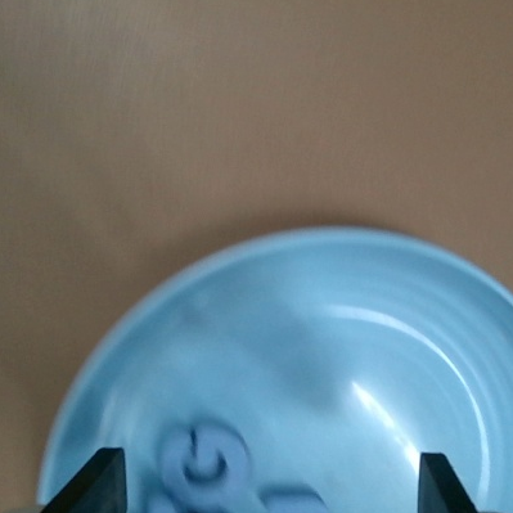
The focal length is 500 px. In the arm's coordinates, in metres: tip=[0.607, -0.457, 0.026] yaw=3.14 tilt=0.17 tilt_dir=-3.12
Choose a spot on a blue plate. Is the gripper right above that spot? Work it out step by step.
Blue plate: at (273, 391)
Where the gripper would land: (265, 443)
Gap right in the image ≈ 0.003 m
Gap up in the image ≈ 0.020 m
Image right, in the arm's axes = (cos(yaw), sin(yaw)) = (cos(3.14), sin(3.14)) = (-1.000, 0.002)
Image up, in the arm's axes = (-sin(yaw), cos(yaw)) = (-0.002, -1.000)
Move = gap right × image right + gap up × image up = 0.003 × (-1.000, 0.002) + 0.020 × (-0.002, -1.000) = (-0.003, -0.020) m
Goal = tip + move = (0.607, -0.457) + (-0.003, -0.020) = (0.604, -0.477) m
Distance to move = √((-0.003)² + (-0.020)²) = 0.02022 m
Lined up (within 0.02 m)? 0.02022 ≥ 0.02, so no
